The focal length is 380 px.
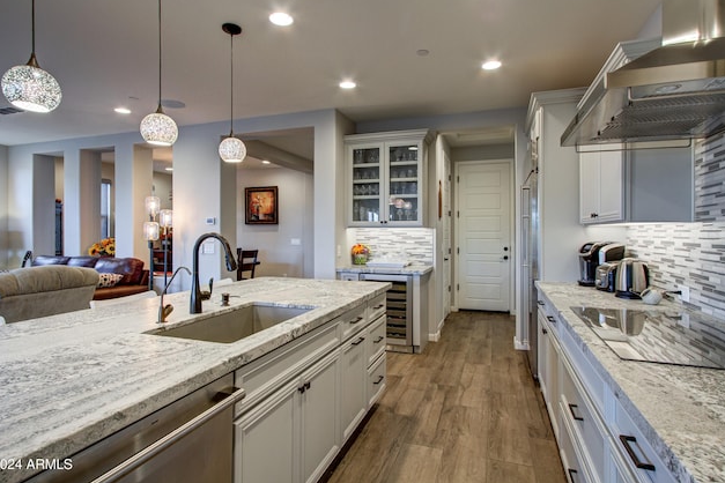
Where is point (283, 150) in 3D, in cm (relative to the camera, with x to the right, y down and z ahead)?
(-141, -163, 682)

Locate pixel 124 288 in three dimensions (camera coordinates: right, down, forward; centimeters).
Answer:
(-320, 63, 510)

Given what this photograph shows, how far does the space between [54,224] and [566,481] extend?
818cm

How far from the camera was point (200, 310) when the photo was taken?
5.80 ft

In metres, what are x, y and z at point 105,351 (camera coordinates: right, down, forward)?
(-0.81, 0.35, 1.20)

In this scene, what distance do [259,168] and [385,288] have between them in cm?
716

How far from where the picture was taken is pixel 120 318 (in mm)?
1645

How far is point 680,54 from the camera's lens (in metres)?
1.25

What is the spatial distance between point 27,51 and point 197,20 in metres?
1.63

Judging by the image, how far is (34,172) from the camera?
21.0 ft

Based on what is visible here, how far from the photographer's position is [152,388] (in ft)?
3.00

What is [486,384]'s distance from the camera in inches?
132

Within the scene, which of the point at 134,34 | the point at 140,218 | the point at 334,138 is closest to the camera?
the point at 134,34

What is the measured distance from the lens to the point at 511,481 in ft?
6.68

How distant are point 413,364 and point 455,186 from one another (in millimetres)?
3440

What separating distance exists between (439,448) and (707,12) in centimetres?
254

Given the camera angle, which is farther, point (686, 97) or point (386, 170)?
point (386, 170)

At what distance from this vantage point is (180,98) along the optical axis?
4.04 metres

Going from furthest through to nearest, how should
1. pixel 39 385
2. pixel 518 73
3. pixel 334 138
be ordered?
pixel 334 138 > pixel 518 73 > pixel 39 385

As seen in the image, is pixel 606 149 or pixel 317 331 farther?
pixel 606 149

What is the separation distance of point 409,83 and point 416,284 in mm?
2046

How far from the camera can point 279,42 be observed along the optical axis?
2.83 metres

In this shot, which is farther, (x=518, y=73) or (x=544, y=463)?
(x=518, y=73)
